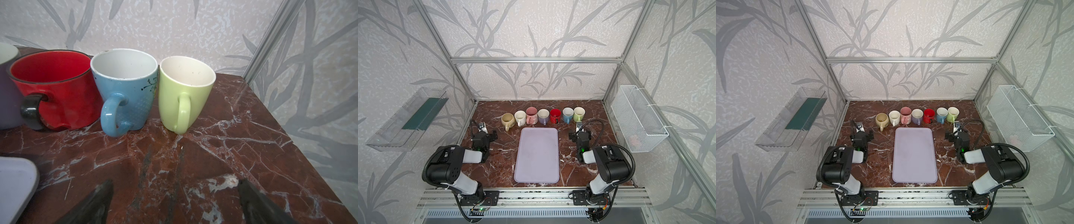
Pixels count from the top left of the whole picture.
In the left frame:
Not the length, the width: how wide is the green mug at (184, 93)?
72 millimeters

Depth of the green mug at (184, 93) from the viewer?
158 millimeters

